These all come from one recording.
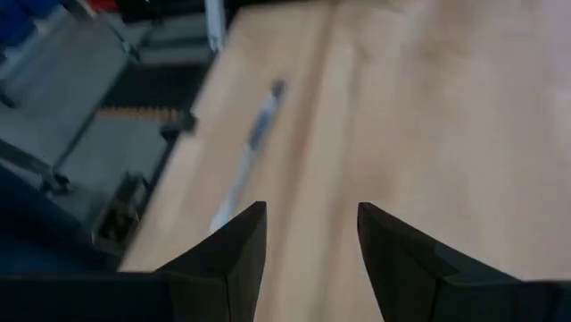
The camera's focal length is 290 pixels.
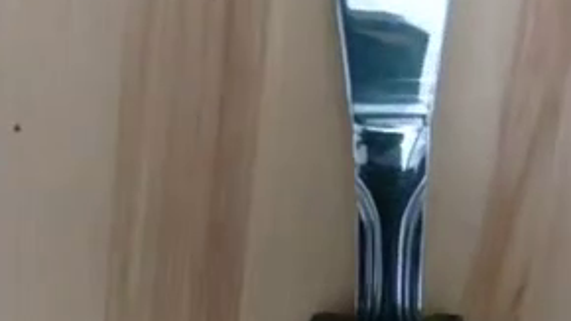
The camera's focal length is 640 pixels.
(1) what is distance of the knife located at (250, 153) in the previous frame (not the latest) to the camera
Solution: It's about 13.7 inches away.
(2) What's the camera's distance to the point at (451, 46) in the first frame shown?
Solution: It's roughly 13.4 inches from the lens.
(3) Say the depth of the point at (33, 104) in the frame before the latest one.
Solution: Close to 91.3 inches.
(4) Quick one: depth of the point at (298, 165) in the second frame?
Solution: Maybe 3.7 inches.
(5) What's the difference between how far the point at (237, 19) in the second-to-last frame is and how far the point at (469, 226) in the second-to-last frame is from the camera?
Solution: It's 10.2 inches deeper.
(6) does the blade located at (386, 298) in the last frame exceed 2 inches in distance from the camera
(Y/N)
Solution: Y
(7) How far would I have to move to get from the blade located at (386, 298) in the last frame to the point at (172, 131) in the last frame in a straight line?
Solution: My estimate is 1.6 inches.
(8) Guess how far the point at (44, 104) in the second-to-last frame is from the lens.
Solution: Around 89.3 inches.
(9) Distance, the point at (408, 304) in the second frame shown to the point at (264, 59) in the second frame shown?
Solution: 1.7 inches or so.
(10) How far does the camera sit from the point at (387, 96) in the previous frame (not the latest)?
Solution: The depth is 13.1 inches.
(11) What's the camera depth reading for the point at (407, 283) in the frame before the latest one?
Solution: Approximately 2.8 inches.
